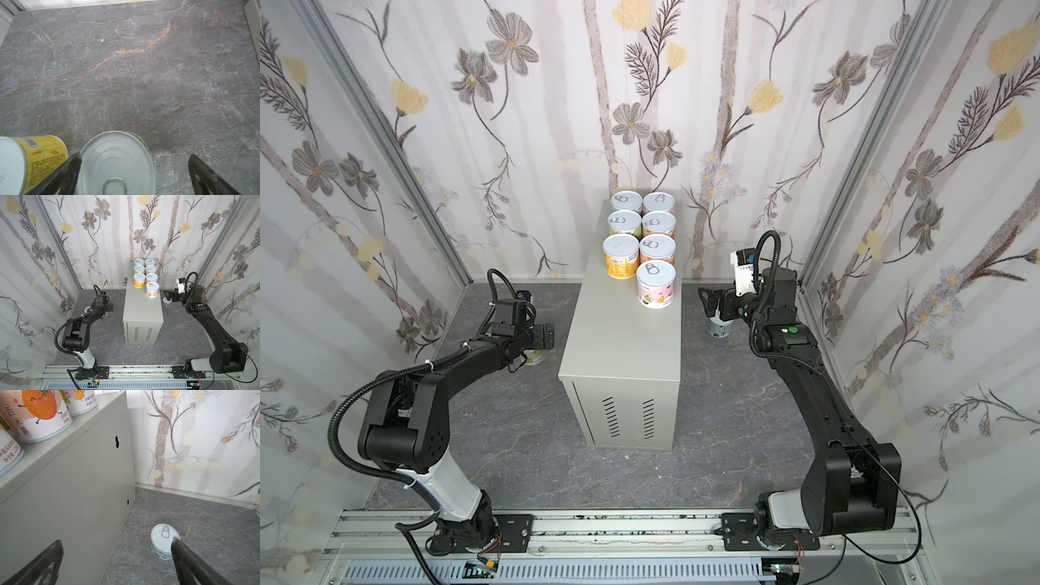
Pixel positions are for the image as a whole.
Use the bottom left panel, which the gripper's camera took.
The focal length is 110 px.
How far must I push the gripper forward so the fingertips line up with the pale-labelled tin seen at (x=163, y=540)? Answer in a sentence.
Counting only the direction the gripper points, the pale-labelled tin seen at (x=163, y=540) is ahead of the jaw tips by 14.0 cm.

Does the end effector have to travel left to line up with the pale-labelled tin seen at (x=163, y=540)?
no

